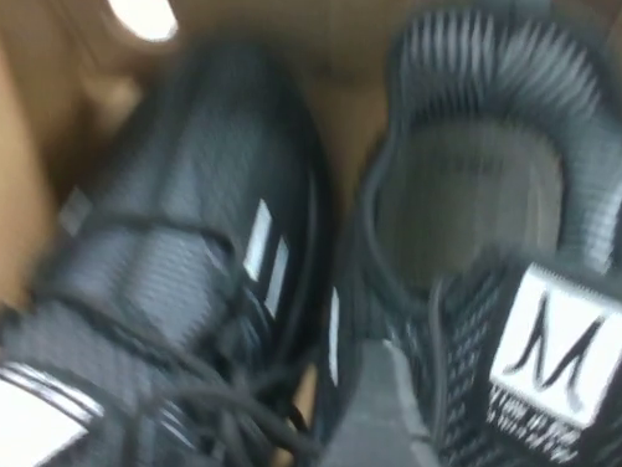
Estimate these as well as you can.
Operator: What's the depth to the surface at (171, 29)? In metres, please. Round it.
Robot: 0.30
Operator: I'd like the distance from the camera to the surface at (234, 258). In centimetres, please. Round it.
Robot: 24
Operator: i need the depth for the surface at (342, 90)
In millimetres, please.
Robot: 324
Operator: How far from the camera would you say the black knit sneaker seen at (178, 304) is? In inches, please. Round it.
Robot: 9
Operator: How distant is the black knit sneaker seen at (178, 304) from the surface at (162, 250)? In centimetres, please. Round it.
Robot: 2
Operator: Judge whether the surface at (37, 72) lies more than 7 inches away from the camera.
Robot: Yes
